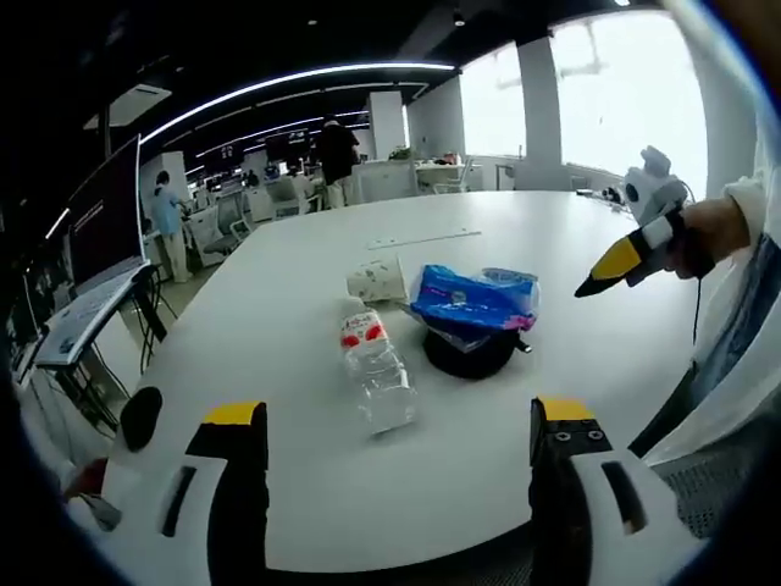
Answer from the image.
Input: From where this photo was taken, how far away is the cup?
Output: That's 359 mm.
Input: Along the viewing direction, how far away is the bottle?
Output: Somewhere near 214 mm.
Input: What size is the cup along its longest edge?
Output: Around 84 mm long.
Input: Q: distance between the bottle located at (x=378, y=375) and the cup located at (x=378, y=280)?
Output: Around 169 mm, point to point.
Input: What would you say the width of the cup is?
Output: Just about 58 mm.
